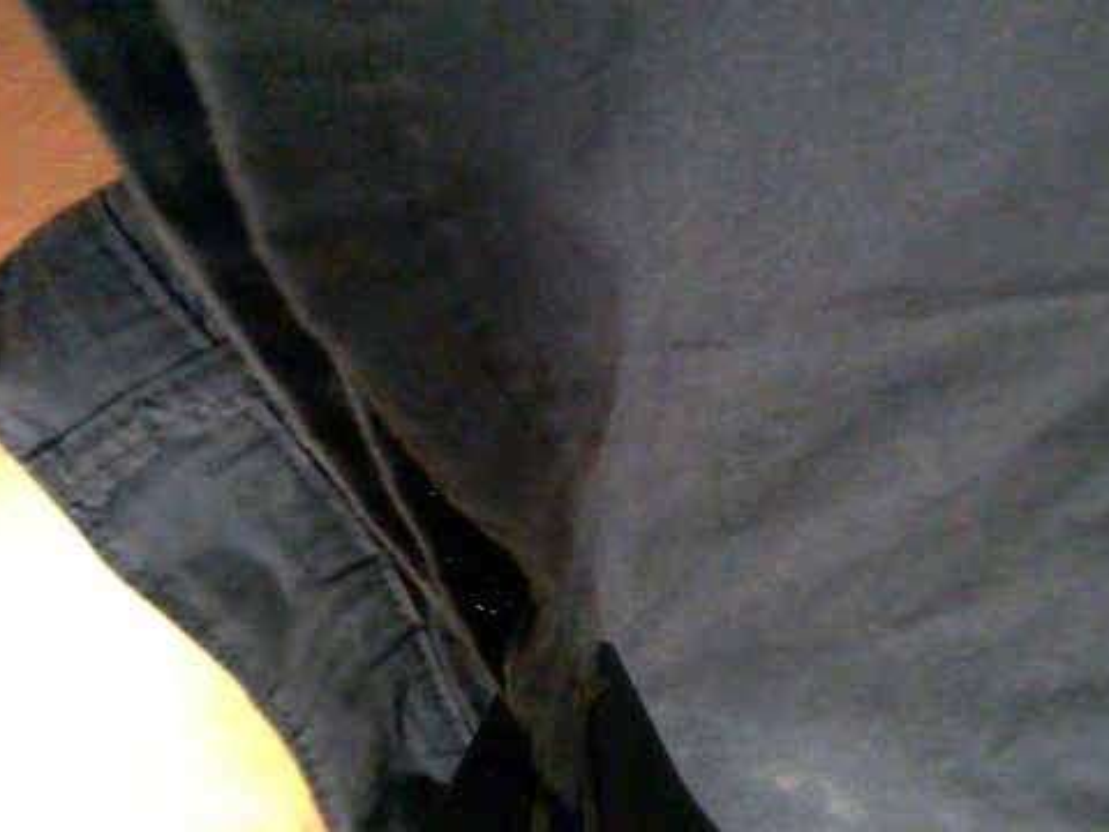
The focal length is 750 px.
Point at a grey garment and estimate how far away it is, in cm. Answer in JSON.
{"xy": [118, 396], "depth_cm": 14.4}
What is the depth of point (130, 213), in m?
0.143
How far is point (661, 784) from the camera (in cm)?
6.1
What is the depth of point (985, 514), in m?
0.189
